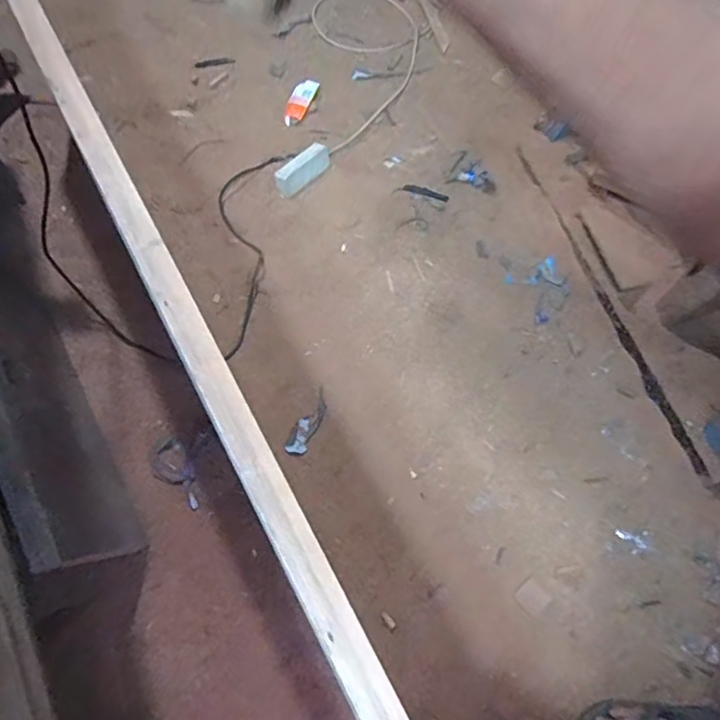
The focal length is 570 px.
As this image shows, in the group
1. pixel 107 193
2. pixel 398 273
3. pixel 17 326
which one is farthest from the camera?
pixel 398 273

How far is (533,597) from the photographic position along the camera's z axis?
1038 mm

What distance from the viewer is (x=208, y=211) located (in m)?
1.356

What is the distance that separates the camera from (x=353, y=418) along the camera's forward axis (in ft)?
3.687

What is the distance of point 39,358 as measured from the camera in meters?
1.004

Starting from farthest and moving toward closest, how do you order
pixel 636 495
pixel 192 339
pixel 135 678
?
1. pixel 636 495
2. pixel 135 678
3. pixel 192 339

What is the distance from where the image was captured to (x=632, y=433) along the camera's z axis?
1174mm

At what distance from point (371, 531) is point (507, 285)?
2.090ft

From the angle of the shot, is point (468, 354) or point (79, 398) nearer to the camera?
point (79, 398)

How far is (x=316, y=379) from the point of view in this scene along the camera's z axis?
1151 mm

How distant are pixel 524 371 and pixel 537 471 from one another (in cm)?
21.8

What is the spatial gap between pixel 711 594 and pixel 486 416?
52.7 cm

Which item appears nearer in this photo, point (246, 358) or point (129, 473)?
point (129, 473)

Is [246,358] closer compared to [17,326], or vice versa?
[17,326]

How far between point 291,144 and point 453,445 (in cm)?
88.8

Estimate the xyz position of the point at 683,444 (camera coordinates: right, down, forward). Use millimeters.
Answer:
(664, 174, 1160)

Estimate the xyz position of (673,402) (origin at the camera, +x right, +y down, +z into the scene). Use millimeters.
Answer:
(650, 87, 1173)

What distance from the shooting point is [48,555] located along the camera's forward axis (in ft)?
2.557

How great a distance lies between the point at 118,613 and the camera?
0.929m

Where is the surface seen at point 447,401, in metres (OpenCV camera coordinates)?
(0.182, 0.086, 1.169)

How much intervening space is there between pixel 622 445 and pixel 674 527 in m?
0.179

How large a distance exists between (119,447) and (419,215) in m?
0.847

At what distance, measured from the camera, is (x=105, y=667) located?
0.884 metres
